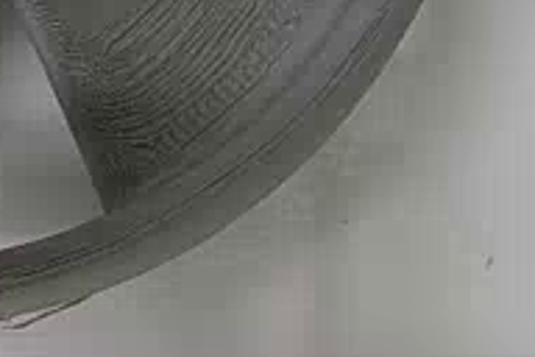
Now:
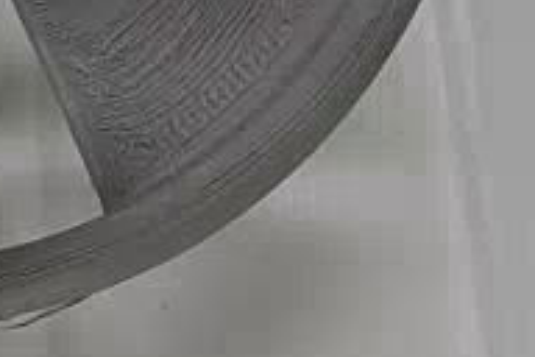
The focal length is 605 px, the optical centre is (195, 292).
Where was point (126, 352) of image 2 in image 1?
[424, 330]
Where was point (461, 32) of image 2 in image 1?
out of view
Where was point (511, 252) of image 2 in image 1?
out of view
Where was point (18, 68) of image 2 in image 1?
out of view
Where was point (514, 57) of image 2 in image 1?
out of view
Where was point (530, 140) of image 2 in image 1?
out of view
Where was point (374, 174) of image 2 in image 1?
out of view
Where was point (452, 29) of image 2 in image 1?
out of view
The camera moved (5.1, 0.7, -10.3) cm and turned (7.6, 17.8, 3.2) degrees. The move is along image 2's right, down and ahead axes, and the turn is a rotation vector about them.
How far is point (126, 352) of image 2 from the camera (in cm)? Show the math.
In image 1: (424, 330)
Lens distortion: small
Without the rotation = (424, 330) rotated by (-7.6, -17.8, -3.2) degrees = (232, 400)
Shift in x = 232 - 126 = 106 px
Pixels from centre = 232 - 195 = 37 px
Depth = (focal length · move right - pixels from centre · move ahead) / shift = (605 · 5.1 - 37 · (-10.3)) / 106 = (3085.5 - (-381.1)) / 106 = 3466.6 / 106 = 32.7 cm
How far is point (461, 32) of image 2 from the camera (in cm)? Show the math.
In image 1: out of view, so can't triangulate
Depth by eye ≈ 44.4 cm
